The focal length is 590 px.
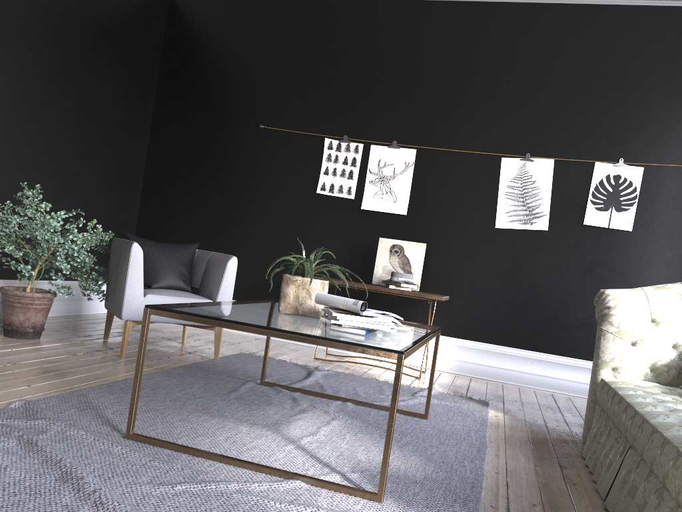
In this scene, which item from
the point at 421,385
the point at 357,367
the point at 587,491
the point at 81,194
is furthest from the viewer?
the point at 81,194

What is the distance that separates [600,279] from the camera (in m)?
5.26

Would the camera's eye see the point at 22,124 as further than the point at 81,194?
No

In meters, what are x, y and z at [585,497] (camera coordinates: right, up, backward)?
(1.06, -1.00, -2.57)

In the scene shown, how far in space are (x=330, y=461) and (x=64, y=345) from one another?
2.55 metres

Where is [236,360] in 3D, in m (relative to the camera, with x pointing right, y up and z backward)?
(-0.80, -0.71, -4.55)

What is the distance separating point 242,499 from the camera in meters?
2.01

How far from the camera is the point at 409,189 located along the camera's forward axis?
573 cm

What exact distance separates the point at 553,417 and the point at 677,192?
2.40 metres

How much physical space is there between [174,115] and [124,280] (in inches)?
117

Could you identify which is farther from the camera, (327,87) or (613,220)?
(327,87)

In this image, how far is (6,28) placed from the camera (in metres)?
4.56

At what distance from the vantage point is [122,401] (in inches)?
117

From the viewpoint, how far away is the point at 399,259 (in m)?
5.43

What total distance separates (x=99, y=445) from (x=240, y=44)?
4989 mm

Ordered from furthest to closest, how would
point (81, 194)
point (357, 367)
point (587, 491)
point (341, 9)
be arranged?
point (341, 9), point (81, 194), point (357, 367), point (587, 491)

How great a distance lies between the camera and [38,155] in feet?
16.5

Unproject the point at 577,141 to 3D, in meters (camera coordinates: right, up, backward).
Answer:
(2.15, 1.15, -5.35)

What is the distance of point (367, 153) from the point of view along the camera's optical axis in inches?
230

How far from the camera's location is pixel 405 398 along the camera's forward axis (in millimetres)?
4017

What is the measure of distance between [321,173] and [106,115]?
2.17 m

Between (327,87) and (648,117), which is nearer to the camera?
(648,117)

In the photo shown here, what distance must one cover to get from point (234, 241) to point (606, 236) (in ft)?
11.8
